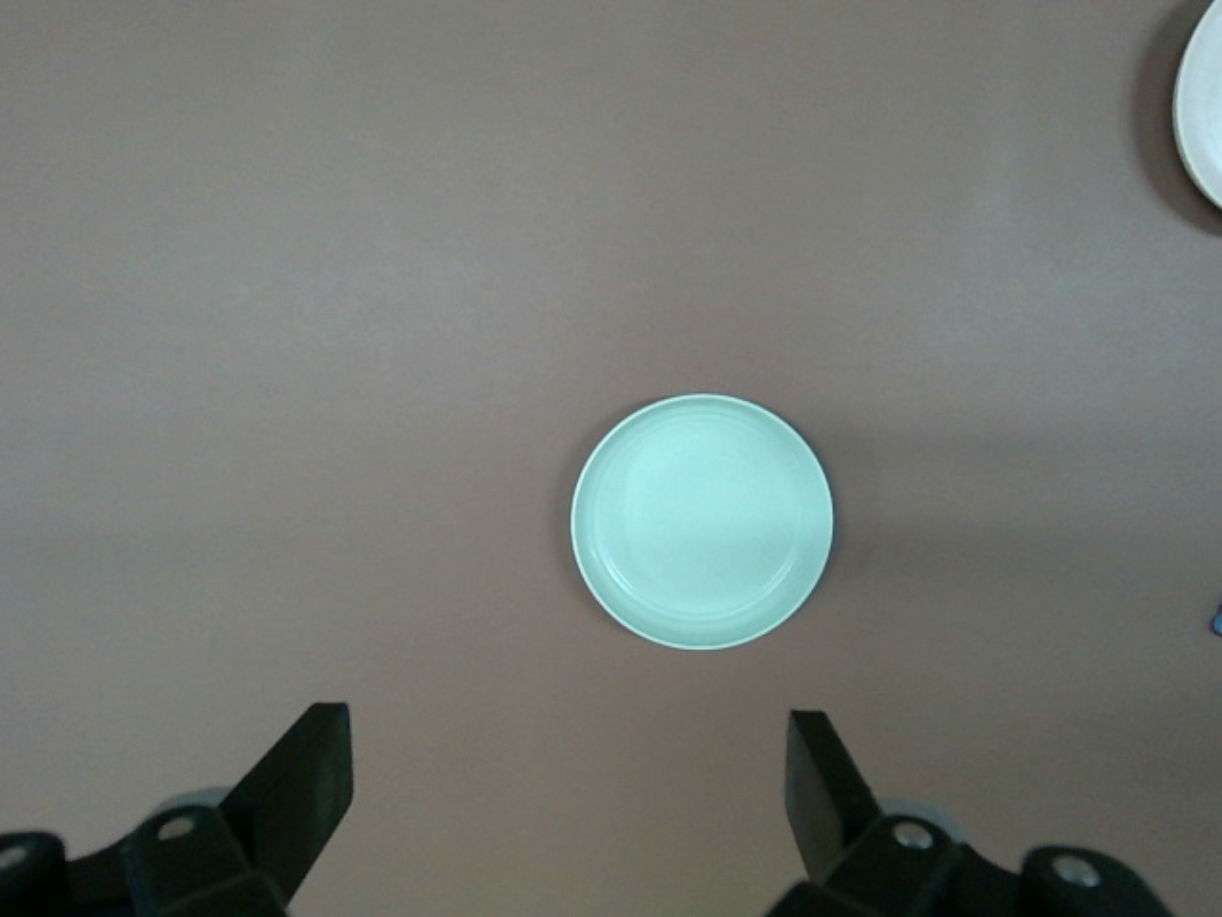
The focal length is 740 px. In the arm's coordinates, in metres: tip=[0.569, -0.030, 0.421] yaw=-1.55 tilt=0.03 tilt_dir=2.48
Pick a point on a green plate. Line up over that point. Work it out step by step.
Green plate: pixel (701, 501)
Going straight down, the gripper lands at: (613, 488)
Error right in the image: about 0.070 m
Error up in the image: about -0.011 m
Image right, in the arm's axes = (cos(yaw), sin(yaw)) = (cos(-1.55), sin(-1.55)) = (0.021, -1.000)
Image up, in the arm's axes = (-sin(yaw), cos(yaw)) = (1.000, 0.021)
Move = error right * image right + error up * image up = 0.070 * (0.021, -1.000) + (-0.011) * (1.000, 0.021) = (-0.010, -0.070) m
Goal = tip + move = (0.569, -0.030) + (-0.010, -0.070) = (0.559, -0.100) m
Distance to move = sqrt((-0.010)^2 + (-0.070)^2) = 0.071 m
Lined up before the move (within 0.02 m)? 0.071 >= 0.02, so no
